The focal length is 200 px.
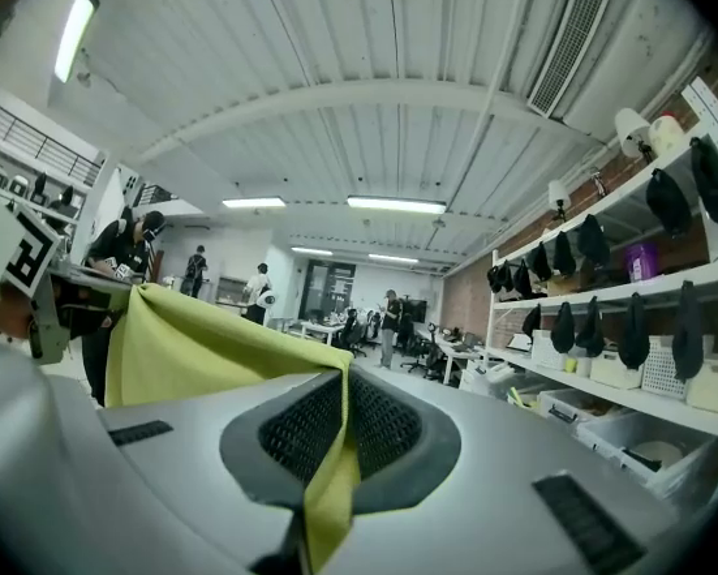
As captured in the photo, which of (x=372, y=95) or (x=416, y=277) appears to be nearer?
(x=372, y=95)

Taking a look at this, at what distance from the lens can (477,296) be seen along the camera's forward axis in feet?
11.423

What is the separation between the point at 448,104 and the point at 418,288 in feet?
15.458

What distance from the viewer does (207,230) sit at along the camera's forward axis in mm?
4652

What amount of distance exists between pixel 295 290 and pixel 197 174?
386.1 cm

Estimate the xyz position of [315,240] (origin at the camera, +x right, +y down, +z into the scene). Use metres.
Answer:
(-1.149, -1.251, 5.073)

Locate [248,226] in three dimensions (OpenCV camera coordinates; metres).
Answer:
(-2.955, -1.605, 4.640)

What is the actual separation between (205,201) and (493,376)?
18.066 feet

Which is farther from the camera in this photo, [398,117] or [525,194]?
[525,194]

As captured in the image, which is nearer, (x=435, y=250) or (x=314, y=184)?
(x=314, y=184)

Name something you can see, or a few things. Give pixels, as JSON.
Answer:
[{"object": "cloth", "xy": [193, 347]}]

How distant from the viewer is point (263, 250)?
15.001 feet

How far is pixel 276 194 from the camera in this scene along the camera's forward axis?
3045 mm

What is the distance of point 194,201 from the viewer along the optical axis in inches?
132.68

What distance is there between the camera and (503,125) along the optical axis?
3.789 ft

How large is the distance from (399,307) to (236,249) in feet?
14.176

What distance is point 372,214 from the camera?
3204mm

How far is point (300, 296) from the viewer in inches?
223.54
